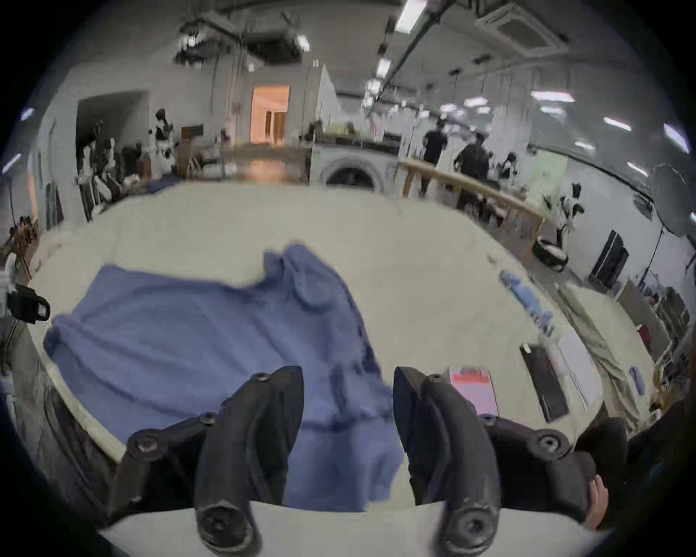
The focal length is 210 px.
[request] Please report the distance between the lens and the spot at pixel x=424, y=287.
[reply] 15.7 inches
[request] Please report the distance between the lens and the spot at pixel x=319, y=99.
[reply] 170.2 inches
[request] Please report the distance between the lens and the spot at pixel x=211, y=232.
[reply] 17.8 inches
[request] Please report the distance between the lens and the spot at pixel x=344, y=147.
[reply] 46.2 inches
